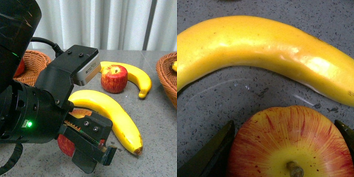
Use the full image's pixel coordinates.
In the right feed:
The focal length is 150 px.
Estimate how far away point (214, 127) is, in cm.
12.8
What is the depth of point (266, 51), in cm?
11.2
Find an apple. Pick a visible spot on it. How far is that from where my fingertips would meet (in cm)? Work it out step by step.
Where the fingertips would meet: at (281, 123), depth ≈ 10.2 cm
Apple: at (290, 146), depth ≈ 6.9 cm
Forward = object depth − fingertip depth = 6.9 − 10.2 = -3.3 cm
Right of the fingertips ≈ 0.2 cm
Down from the fingertips ≈ 0.4 cm
Total distance = √(forward² + right² + down²) = √((-3.3)² + 0.2² + 0.4²) = 3.3 cm
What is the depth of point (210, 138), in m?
0.126
